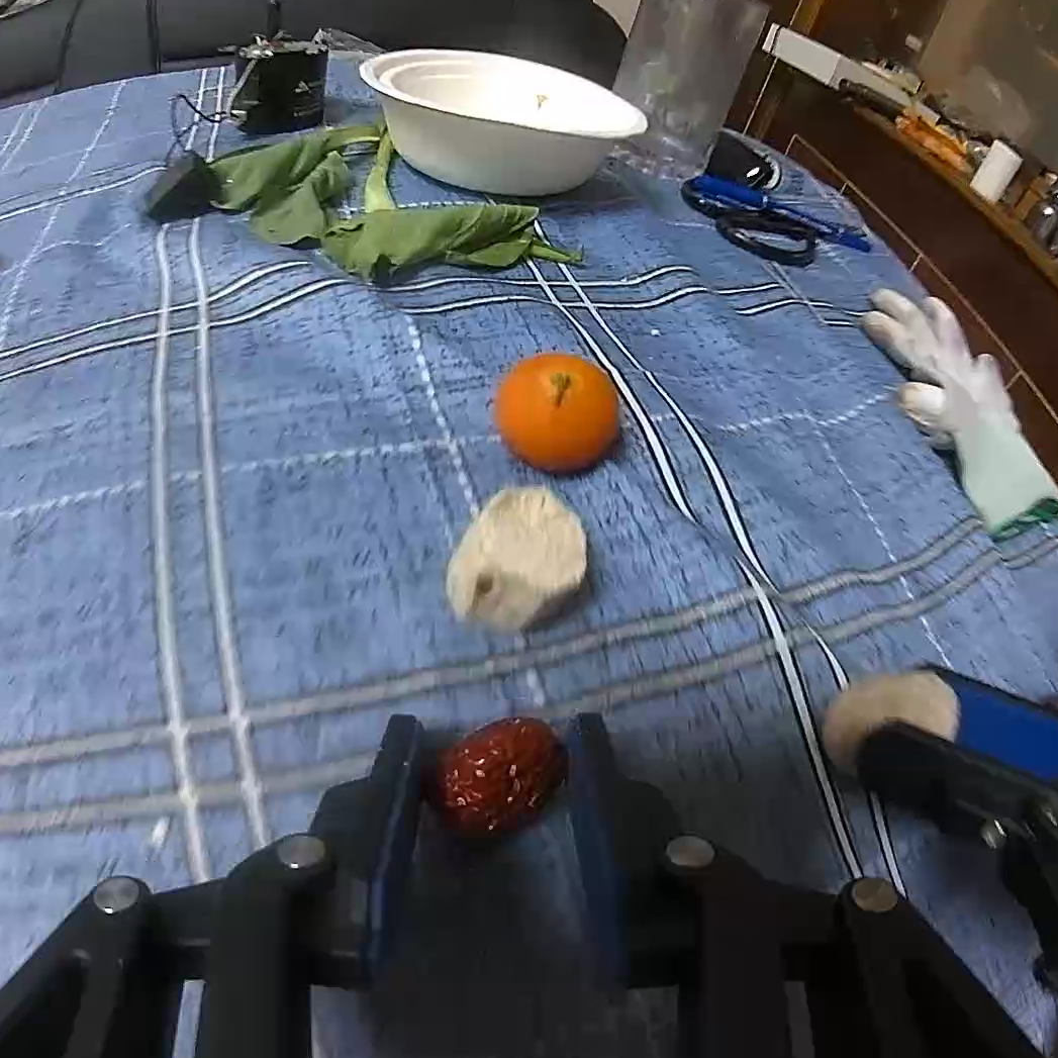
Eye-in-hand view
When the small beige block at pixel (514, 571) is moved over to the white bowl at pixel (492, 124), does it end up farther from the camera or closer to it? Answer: farther
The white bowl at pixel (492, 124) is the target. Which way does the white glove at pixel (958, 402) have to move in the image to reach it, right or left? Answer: left
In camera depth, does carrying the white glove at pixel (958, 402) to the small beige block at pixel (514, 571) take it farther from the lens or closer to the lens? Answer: closer
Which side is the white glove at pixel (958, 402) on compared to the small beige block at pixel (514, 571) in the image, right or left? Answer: right
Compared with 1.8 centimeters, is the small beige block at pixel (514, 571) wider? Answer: yes
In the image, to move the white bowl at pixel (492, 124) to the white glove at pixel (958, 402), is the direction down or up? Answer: down
